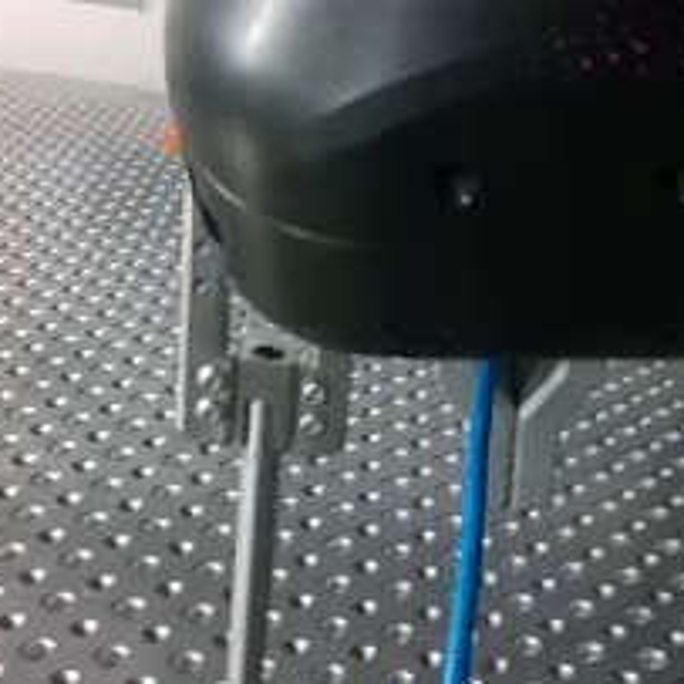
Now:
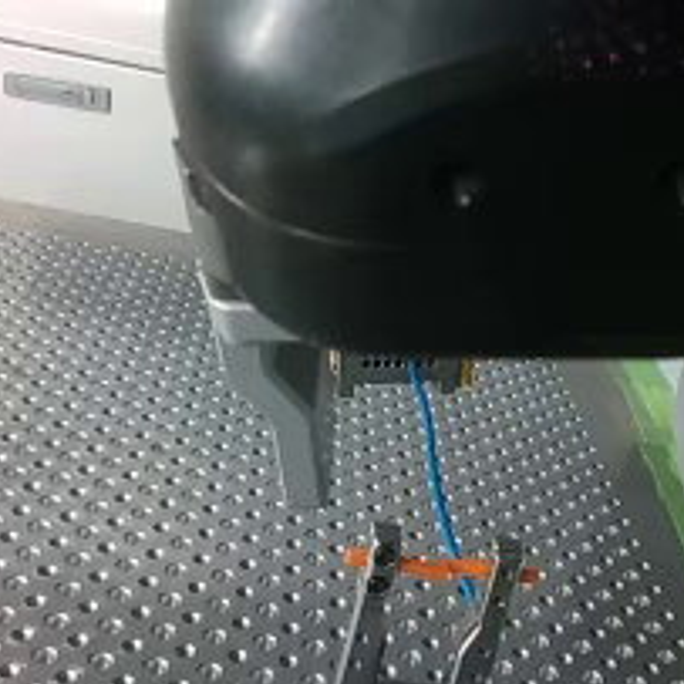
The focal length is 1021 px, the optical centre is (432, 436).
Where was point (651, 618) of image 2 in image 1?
[669, 427]
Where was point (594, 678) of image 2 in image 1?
[598, 479]
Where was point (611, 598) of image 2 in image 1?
[625, 409]
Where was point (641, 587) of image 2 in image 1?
[660, 401]
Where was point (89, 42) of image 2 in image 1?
out of view
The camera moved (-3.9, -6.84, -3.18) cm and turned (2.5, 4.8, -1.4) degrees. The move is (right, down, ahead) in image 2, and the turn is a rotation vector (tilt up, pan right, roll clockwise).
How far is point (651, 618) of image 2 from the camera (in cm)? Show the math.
Same point in image 1: (669, 427)
Lens distortion: small
Corrected for the turn = (669, 427) rotated by (-2.5, -4.8, 1.4) degrees = (580, 476)
Parallax in y = 476 - 618 = -142 px
Pixels from centre = 476 - 436 = 40 px
Depth = (focal length × move down - pixels from centre × move ahead) / parallax = (1021 × (-6.84) - 40 × (-3.18)) / (-142) = (-6983.64 - (-127.2)) / (-142) = -6856.44 / (-142) = 48.3 cm
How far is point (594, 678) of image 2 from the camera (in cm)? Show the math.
Same point in image 1: (598, 479)
Lens distortion: small
Corrected for the turn = (598, 479) rotated by (-2.5, -4.8, 1.4) degrees = (510, 526)
Parallax in y = 526 - 678 = -152 px
Pixels from centre = 526 - 436 = 90 px
Depth = (focal length × move down - pixels from centre × move ahead) / parallax = (1021 × (-6.84) - 90 × (-3.18)) / (-152) = (-6983.64 - (-286.2)) / (-152) = -6697.44 / (-152) = 44.1 cm
